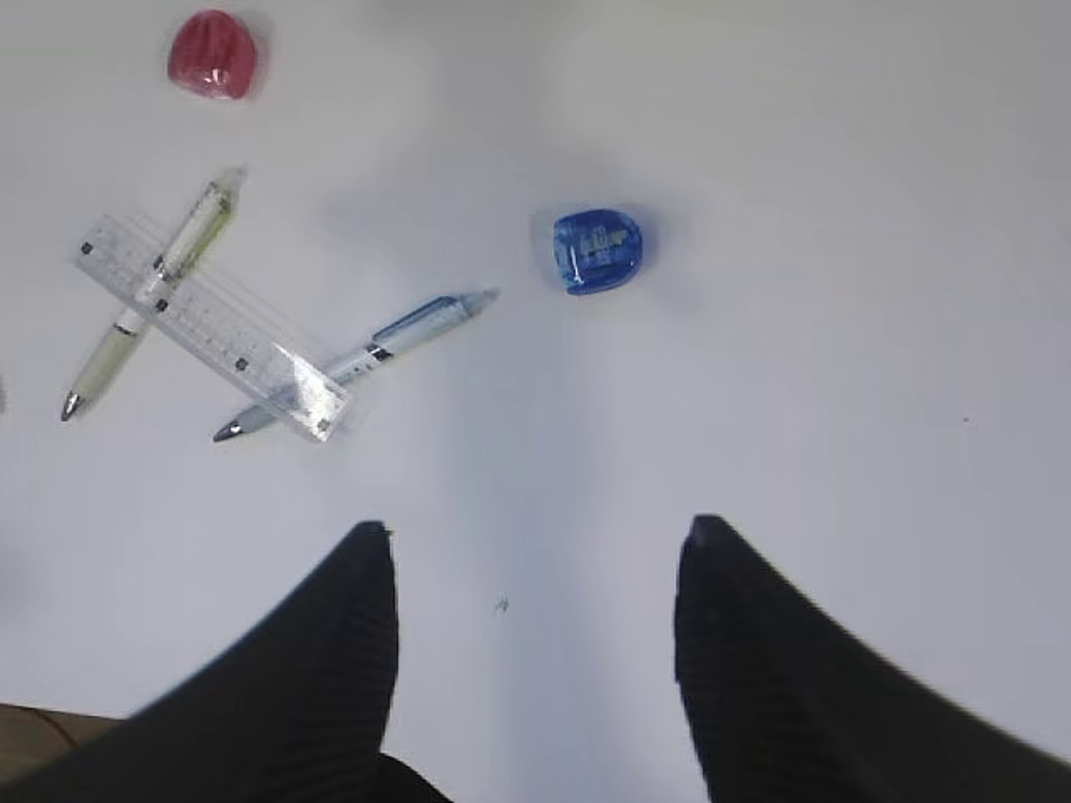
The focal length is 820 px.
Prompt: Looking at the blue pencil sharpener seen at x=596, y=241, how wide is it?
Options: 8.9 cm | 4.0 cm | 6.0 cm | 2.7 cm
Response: 4.0 cm

